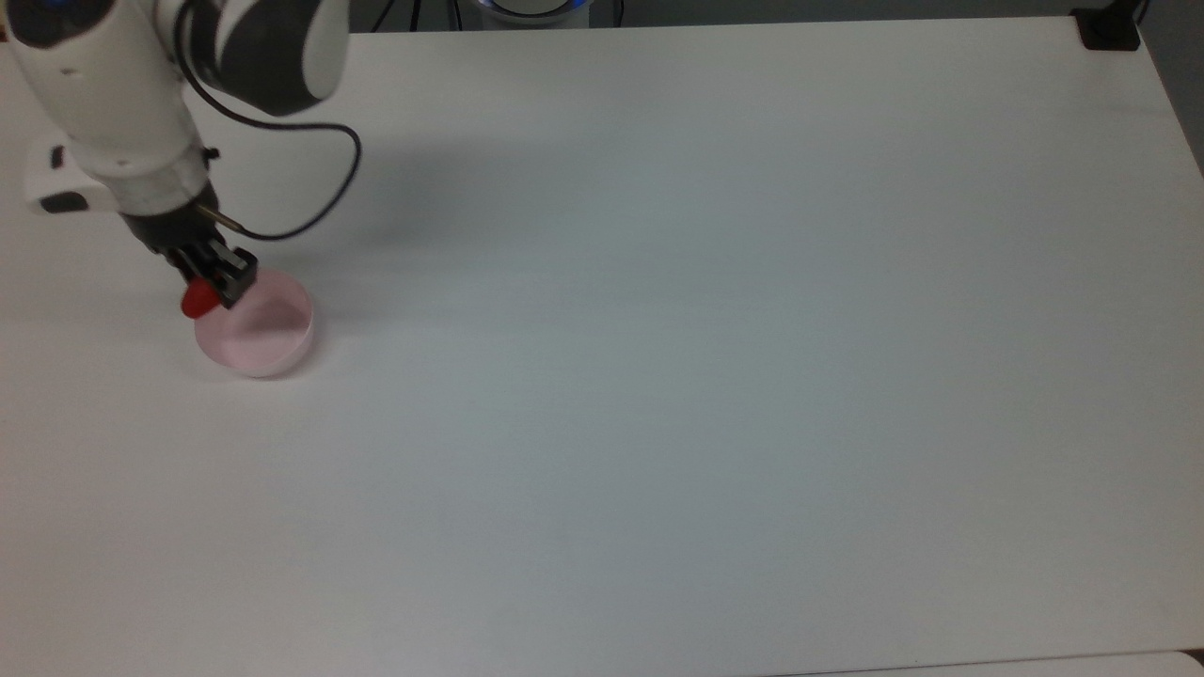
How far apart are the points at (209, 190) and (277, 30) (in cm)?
18.7
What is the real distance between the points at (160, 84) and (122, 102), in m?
0.031
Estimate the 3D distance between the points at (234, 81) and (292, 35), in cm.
5.6
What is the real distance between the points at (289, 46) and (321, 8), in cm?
3.8
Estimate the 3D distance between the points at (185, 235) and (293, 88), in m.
0.183
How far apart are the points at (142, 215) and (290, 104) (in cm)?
16.3
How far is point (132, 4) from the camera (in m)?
0.537
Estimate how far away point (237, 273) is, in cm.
73.0
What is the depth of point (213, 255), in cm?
72.7
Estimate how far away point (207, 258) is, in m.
0.733
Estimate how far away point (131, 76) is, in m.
0.547
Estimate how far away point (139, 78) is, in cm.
55.4
